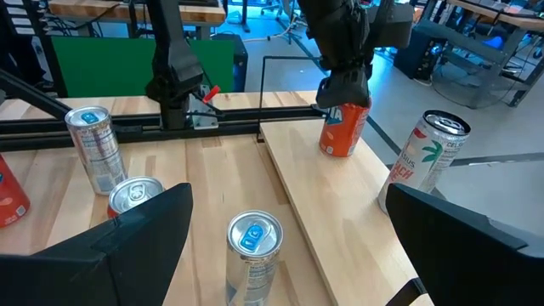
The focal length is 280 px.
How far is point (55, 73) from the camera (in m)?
1.32
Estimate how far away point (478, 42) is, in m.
2.67
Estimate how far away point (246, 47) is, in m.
3.41
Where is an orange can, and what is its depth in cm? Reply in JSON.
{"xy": [346, 116], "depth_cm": 45.0}
